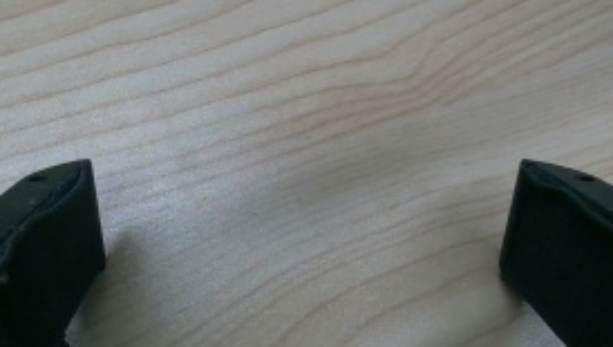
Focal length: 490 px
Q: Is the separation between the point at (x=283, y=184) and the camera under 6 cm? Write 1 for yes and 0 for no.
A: 0
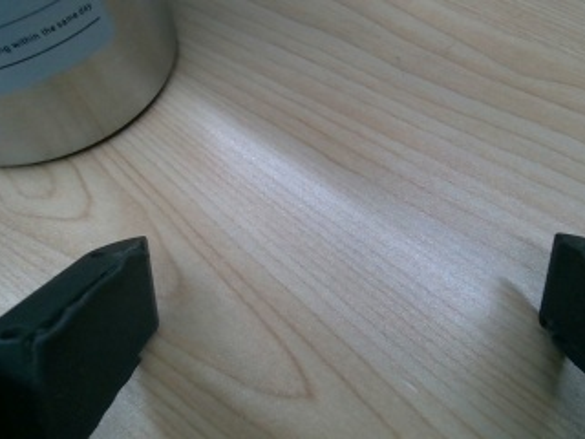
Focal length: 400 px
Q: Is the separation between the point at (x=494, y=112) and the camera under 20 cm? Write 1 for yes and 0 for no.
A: 1
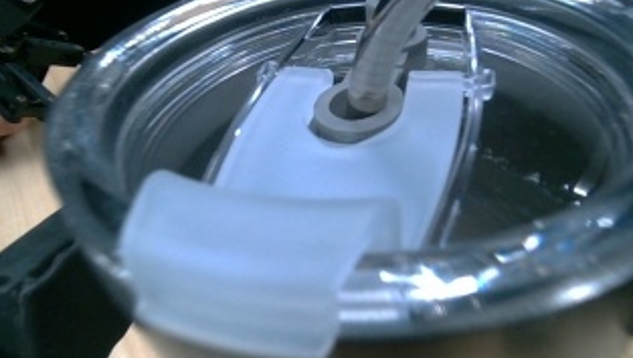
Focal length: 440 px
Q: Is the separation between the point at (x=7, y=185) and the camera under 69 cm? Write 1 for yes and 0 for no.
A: 1
